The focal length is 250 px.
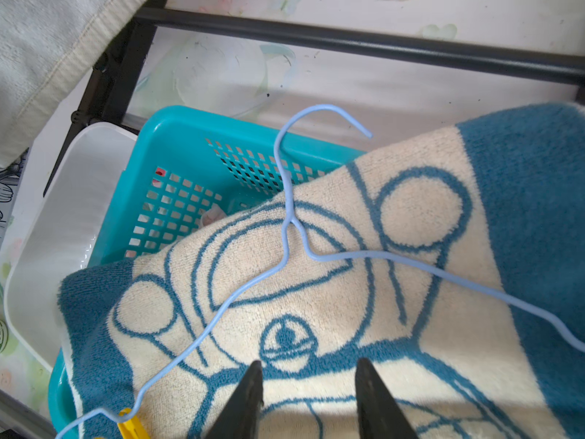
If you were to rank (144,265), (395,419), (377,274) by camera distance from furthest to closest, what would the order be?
(144,265), (377,274), (395,419)

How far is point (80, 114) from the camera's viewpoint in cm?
35.4

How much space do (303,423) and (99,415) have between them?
0.151 m

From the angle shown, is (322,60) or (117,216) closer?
(117,216)

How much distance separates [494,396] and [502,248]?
0.076m

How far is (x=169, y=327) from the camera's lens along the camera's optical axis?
18.5 cm

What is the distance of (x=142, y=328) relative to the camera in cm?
18.5

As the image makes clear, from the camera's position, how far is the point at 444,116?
0.246 metres

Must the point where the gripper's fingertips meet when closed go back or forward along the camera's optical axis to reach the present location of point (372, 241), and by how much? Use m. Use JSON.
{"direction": "forward", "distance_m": 0.051}

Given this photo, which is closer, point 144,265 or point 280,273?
point 280,273

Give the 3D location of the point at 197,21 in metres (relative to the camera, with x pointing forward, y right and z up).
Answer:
(0.328, -0.117, 0.232)

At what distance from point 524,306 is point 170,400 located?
0.231m

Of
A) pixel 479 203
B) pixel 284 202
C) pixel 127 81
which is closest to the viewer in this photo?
pixel 479 203

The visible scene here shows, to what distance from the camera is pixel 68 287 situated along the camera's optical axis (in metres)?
0.195

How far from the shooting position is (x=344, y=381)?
144mm

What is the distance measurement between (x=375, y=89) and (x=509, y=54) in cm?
11.7

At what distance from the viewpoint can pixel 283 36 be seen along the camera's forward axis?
289 mm

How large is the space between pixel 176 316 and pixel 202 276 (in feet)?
0.120

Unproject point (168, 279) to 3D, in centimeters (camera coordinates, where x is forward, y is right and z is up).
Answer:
(18.1, -8.8, -4.0)

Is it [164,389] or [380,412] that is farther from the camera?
[164,389]

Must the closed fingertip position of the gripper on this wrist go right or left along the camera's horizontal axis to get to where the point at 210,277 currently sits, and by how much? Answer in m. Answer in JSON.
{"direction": "left", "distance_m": 0.064}

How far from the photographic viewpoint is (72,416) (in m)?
0.201

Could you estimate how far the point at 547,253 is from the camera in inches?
4.27

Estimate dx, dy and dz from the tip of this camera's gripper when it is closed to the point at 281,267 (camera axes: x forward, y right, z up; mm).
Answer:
(66, -14, 25)

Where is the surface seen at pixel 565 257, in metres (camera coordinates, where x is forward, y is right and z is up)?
(0.105, 0.128, -0.016)

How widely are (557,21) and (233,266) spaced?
36.8cm

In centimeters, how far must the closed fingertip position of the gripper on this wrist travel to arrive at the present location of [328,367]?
6.2
